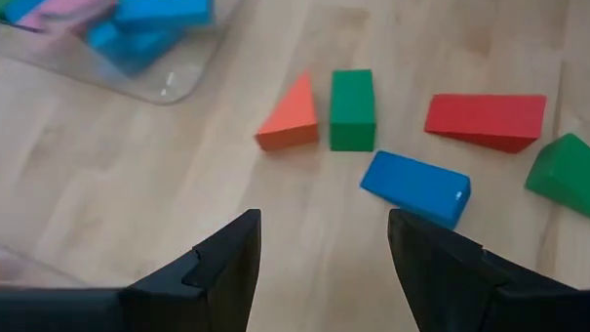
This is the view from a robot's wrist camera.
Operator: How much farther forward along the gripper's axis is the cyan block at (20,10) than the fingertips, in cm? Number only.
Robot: 19.2
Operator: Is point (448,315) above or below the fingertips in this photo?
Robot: Below.
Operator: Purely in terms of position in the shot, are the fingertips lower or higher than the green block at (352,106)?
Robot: Lower.
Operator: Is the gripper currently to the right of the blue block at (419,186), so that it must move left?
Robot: No.
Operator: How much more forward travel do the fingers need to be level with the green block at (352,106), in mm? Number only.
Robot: 117
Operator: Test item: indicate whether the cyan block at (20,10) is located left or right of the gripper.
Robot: left
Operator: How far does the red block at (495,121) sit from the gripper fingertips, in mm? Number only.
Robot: 153
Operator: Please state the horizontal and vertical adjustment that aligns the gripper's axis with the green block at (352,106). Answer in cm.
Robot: 2.9 to the right; 2.5 up
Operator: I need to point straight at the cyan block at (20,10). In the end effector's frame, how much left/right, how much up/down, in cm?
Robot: 23.6 to the left; 9.3 up
